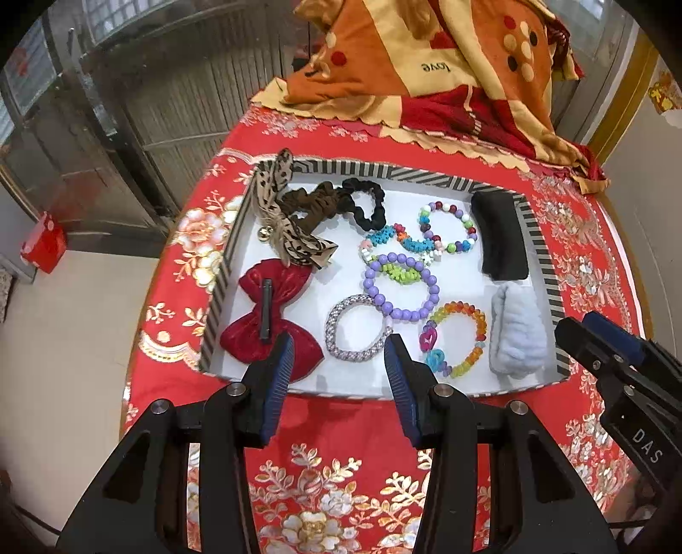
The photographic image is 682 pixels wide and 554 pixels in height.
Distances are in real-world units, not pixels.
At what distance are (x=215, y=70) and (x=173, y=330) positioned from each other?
28.01 inches

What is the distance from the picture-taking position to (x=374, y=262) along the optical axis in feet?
0.77

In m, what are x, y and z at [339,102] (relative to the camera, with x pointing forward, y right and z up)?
(0.363, 0.003, 0.291)

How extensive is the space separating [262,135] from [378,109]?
184mm

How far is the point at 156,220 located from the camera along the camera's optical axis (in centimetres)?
105.9

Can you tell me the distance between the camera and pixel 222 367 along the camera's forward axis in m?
0.20

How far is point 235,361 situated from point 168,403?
14.2 centimetres

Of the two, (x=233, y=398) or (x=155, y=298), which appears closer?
(x=233, y=398)

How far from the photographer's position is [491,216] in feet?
0.83

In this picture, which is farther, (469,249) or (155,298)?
(469,249)

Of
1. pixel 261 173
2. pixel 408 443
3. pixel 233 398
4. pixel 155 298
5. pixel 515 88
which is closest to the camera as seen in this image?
pixel 233 398

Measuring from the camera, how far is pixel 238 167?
307mm

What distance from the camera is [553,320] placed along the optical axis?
7.96 inches

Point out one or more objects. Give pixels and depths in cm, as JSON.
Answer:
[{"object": "shallow tray", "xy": [234, 240], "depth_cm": 22.6}, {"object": "red floral cloth", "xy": [341, 430], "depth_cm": 18.5}]

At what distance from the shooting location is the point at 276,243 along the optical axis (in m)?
0.24

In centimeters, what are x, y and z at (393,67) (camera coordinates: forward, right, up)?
(34.3, 9.7, 37.1)

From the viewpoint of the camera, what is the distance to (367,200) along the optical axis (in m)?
0.28

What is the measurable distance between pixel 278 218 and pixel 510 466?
251 mm
